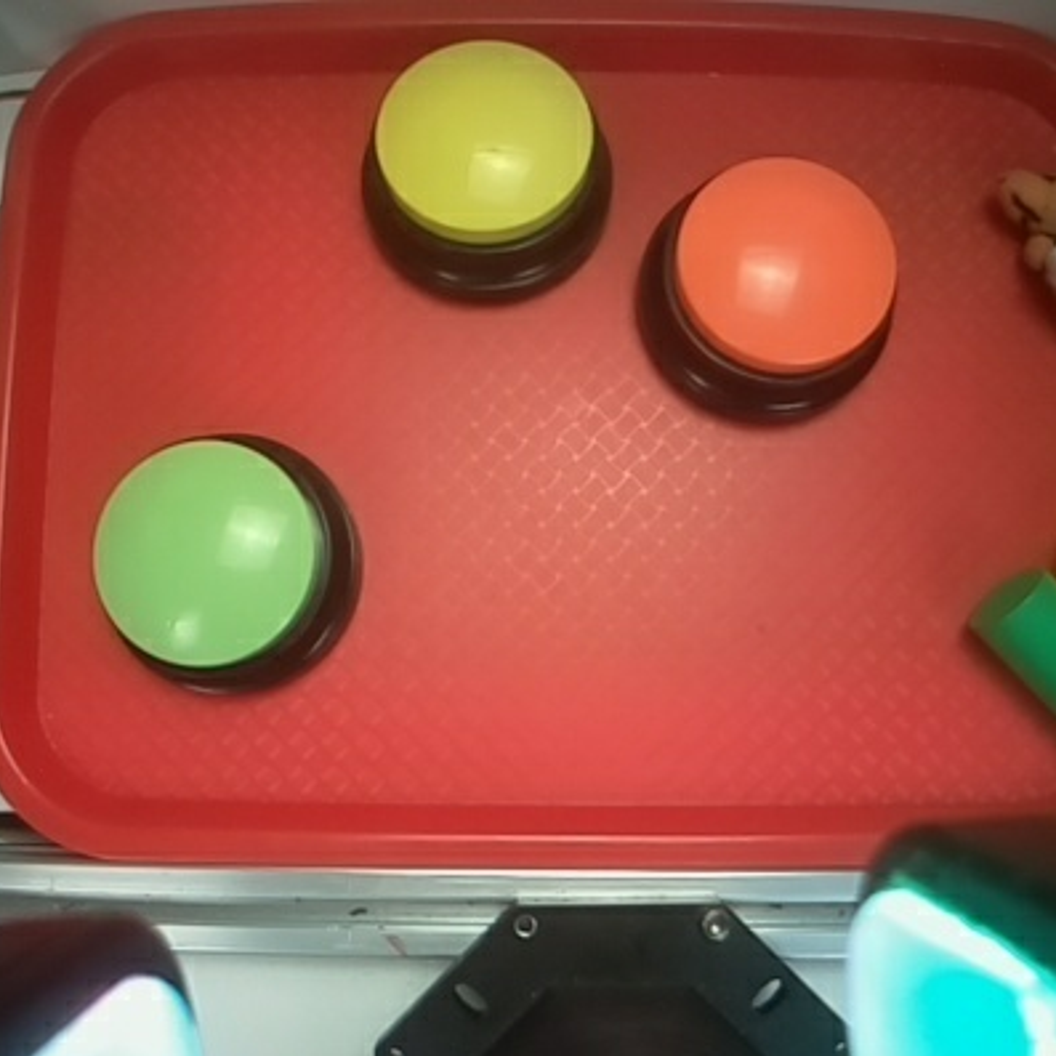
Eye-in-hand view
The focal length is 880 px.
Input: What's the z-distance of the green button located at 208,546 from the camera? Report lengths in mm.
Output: 259
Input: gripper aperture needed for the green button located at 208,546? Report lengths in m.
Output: 0.068
